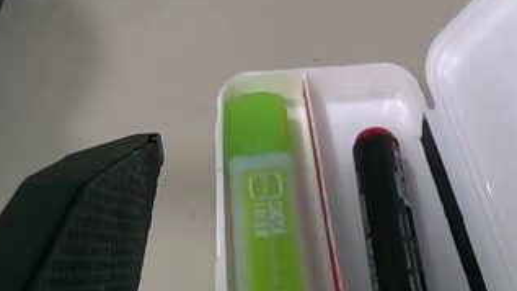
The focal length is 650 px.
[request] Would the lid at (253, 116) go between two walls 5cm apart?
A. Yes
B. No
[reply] A
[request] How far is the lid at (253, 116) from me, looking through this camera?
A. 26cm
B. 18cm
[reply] A
